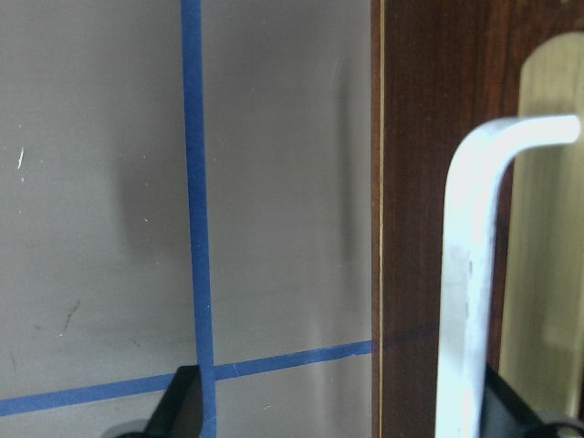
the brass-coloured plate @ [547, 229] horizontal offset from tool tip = 7.2 cm to the right
